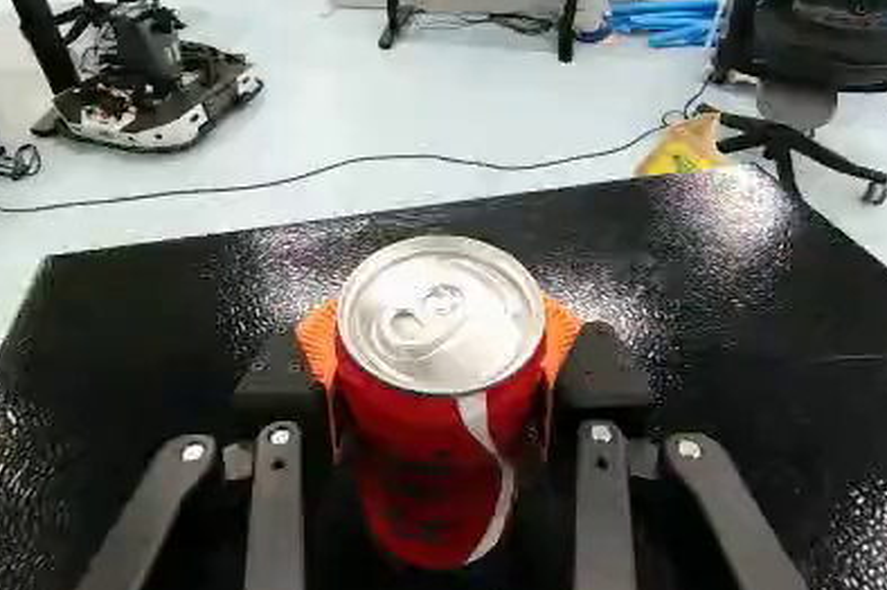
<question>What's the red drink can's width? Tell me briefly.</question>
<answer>The width across the red drink can works out to 48 millimetres.</answer>
